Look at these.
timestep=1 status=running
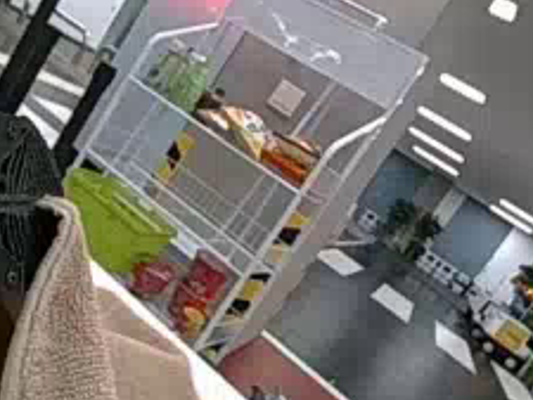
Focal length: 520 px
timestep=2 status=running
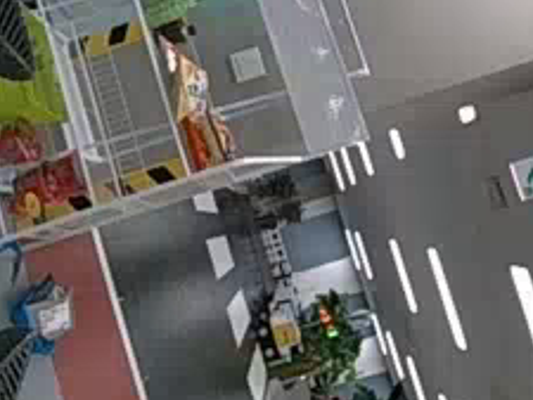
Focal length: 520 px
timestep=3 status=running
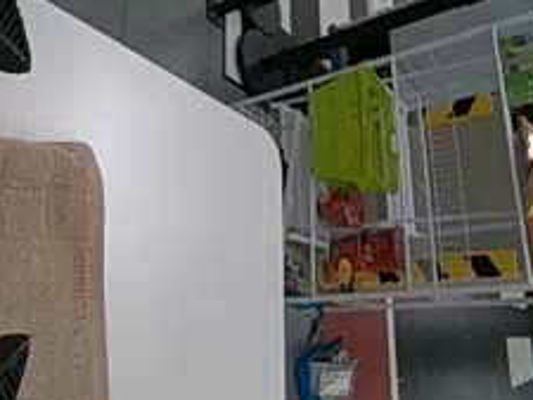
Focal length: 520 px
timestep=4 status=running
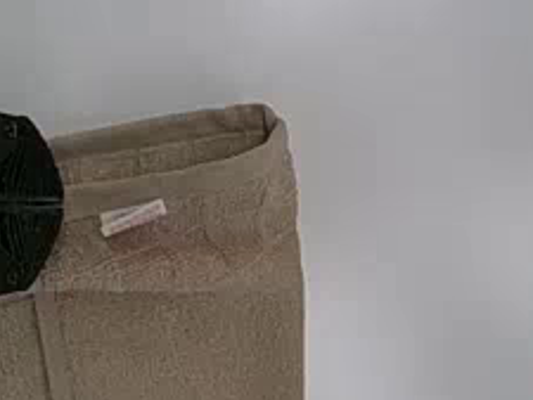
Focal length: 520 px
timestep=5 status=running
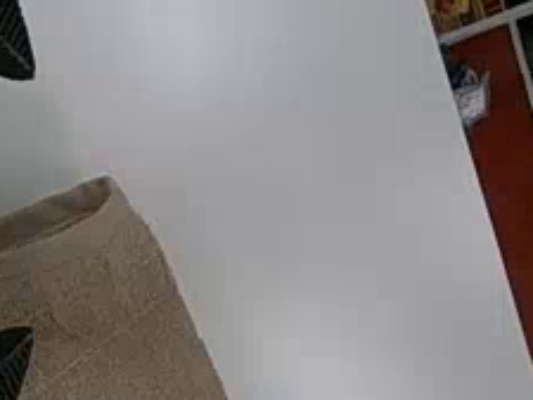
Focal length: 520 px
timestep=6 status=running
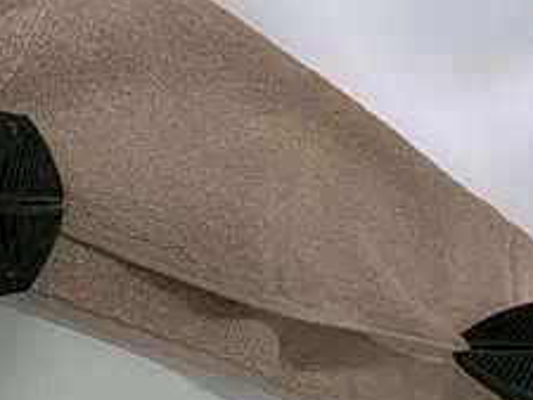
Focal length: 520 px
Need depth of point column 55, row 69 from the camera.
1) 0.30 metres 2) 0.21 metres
2
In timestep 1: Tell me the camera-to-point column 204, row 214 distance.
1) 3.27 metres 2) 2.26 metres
2
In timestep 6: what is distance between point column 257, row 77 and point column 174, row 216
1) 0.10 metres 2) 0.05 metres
1
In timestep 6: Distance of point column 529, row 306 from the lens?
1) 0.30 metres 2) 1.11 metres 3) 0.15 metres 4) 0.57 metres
1
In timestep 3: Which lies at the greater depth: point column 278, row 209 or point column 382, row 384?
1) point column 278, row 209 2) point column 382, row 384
2
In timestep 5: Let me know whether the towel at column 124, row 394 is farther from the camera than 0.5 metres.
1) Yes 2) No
2
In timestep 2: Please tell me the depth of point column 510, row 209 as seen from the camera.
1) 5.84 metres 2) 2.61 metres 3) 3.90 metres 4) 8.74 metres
3
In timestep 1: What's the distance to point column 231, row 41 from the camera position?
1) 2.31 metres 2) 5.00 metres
1
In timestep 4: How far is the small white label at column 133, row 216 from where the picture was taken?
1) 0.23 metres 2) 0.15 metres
1
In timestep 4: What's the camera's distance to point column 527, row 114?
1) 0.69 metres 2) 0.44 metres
2
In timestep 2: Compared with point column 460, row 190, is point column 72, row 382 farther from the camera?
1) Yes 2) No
2
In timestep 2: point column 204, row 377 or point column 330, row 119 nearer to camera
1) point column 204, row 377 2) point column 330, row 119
2
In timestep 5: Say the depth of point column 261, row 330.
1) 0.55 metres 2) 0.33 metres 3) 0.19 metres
2
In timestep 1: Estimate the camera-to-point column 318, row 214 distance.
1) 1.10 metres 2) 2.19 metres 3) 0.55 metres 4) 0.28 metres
2
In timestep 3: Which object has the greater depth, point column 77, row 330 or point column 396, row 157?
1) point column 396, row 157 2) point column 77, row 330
1
